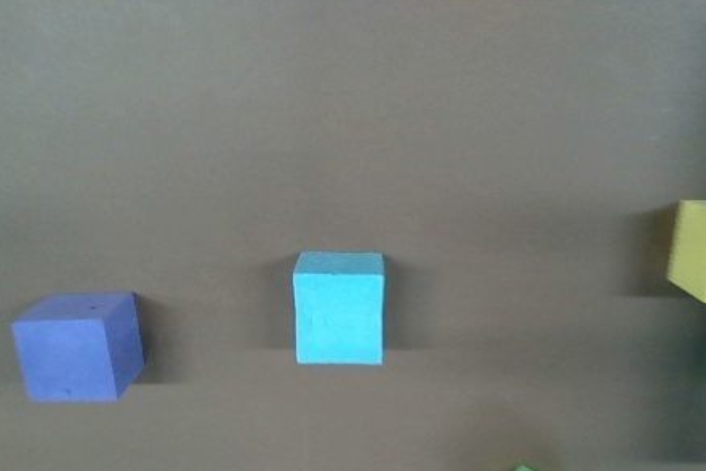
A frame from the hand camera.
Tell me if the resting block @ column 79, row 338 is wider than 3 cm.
yes
